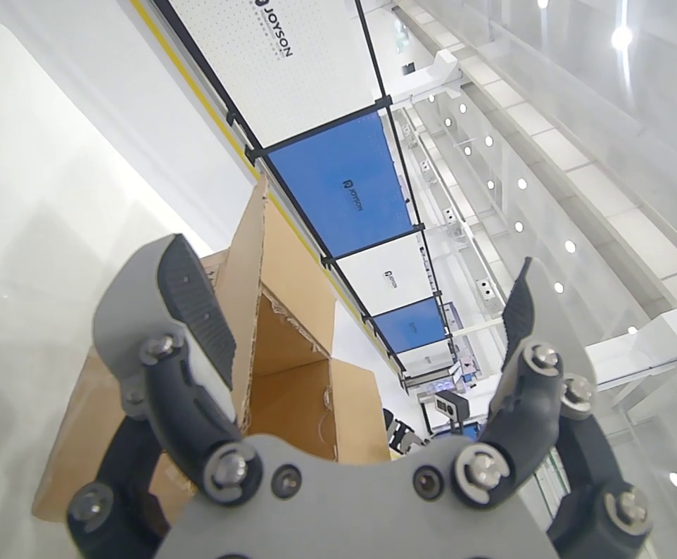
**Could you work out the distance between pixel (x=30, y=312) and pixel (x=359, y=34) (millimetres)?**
2341 millimetres

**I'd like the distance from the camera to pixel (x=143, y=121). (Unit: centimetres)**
155.0 centimetres

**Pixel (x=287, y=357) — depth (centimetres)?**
60.5 centimetres

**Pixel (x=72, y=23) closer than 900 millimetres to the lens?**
No

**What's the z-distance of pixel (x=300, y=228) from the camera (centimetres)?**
321.1 centimetres

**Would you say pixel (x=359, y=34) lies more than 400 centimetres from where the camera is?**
No

